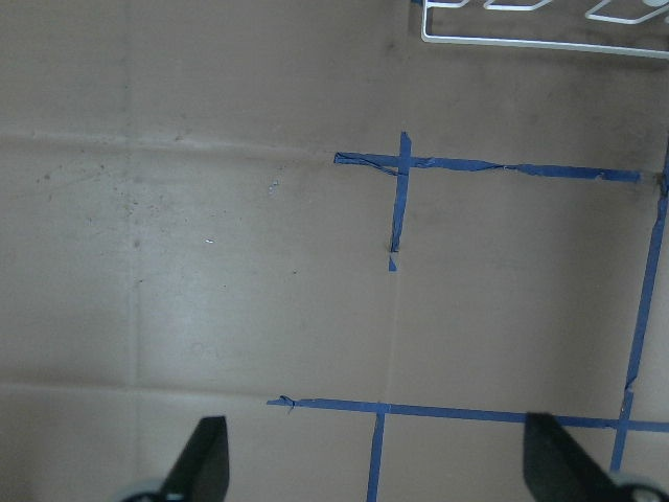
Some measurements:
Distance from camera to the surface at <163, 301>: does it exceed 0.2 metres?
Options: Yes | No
Yes
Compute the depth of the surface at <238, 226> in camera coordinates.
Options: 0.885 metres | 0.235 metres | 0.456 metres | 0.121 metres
0.456 metres
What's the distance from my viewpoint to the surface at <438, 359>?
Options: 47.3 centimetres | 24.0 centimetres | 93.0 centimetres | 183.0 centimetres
47.3 centimetres
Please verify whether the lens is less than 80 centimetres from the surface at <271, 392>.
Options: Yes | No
Yes
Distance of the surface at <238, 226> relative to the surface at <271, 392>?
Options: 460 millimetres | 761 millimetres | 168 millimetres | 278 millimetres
168 millimetres
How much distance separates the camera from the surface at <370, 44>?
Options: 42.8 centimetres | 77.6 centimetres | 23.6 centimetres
42.8 centimetres
